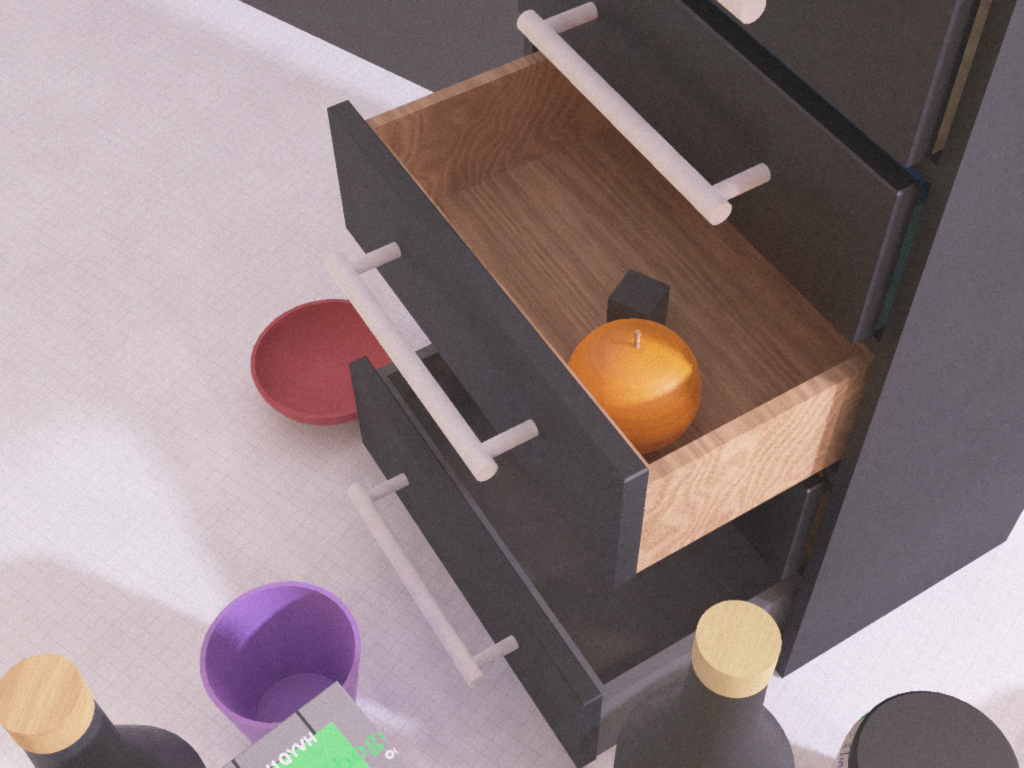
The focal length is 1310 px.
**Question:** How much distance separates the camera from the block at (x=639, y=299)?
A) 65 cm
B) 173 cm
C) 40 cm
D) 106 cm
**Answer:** A

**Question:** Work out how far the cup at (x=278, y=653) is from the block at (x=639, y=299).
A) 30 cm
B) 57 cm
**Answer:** A

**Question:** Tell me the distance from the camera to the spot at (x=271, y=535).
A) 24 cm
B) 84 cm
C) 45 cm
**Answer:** B

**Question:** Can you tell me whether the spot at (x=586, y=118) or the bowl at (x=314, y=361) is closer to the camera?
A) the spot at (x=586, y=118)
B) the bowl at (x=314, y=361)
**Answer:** A

